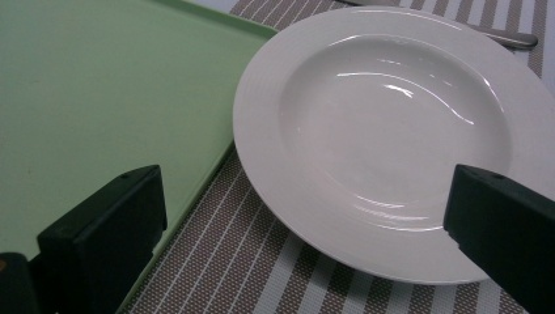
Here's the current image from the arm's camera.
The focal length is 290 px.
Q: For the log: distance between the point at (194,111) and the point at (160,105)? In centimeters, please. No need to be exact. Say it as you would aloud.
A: Three centimetres.
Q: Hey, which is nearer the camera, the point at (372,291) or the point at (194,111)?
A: The point at (372,291).
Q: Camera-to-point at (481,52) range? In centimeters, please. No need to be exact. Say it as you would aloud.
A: Twenty-two centimetres.
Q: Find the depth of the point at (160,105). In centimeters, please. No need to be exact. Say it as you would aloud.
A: Twenty-three centimetres.
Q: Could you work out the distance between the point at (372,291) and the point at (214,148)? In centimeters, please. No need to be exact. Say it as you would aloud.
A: Fourteen centimetres.
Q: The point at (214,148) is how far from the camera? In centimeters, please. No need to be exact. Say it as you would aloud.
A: Twenty-one centimetres.
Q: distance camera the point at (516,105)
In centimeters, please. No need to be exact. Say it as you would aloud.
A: Twenty centimetres.
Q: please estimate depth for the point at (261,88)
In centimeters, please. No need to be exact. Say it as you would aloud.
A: Twenty centimetres.
